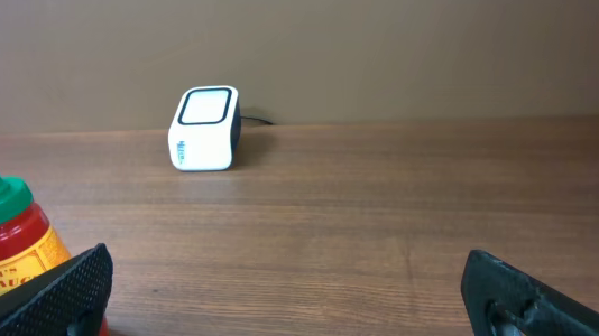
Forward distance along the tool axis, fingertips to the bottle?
approximately 8.6 cm
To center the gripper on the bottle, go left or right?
left
